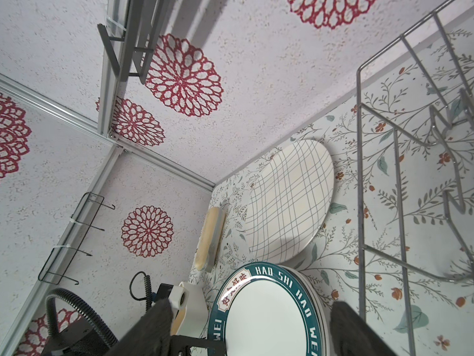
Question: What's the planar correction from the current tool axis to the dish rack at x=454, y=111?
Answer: 255 millimetres right, 49 millimetres up

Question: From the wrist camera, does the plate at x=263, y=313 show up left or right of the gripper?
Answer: Right

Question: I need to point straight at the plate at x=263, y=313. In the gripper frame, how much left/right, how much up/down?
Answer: 18 millimetres right, 239 millimetres down

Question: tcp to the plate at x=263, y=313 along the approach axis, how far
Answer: About 174 millimetres

